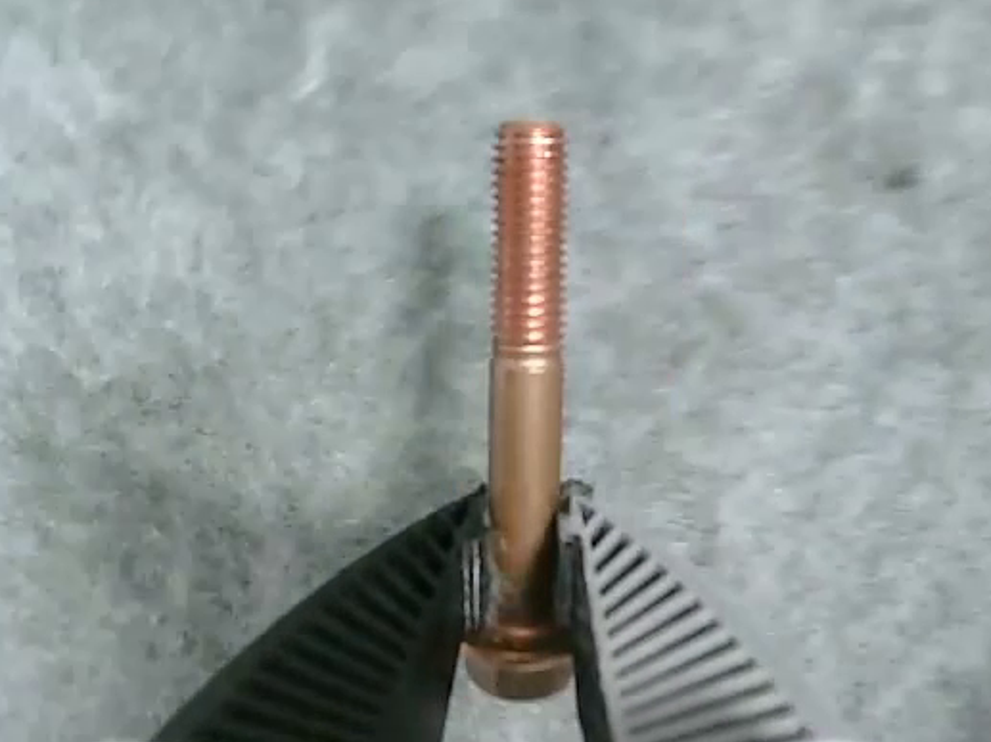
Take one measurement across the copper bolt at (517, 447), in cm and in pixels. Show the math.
Actual span ≈ 8.1 cm
Edges: (517, 121), (517, 698)
Apparent span = 698 − 121 = 577 px
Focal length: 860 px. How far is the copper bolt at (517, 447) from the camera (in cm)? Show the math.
Depth = focal length × actual span ÷ apparent span = 860 × 8.1 ÷ 577 = 12.1 cm
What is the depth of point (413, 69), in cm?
14.1
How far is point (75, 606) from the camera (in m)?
0.196
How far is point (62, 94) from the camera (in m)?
0.149
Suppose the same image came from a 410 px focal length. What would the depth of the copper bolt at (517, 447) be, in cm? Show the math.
Depth = focal length × actual span ÷ apparent span = 410 × 8.1 ÷ 577 = 5.8 cm
